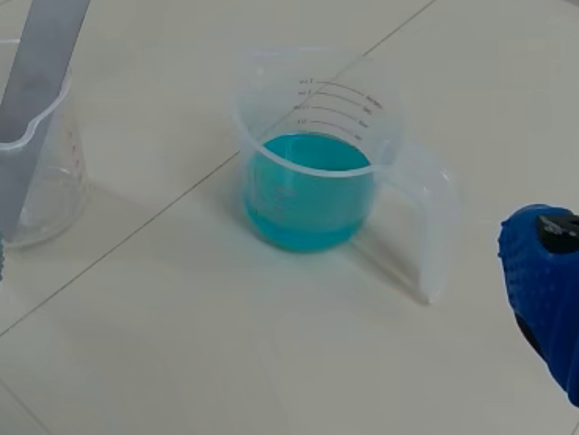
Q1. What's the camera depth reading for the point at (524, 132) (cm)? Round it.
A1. About 43 cm

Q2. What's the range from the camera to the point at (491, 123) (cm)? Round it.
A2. About 44 cm

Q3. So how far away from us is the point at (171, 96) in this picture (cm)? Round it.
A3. About 44 cm

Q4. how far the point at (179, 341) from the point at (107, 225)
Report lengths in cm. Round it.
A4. About 9 cm

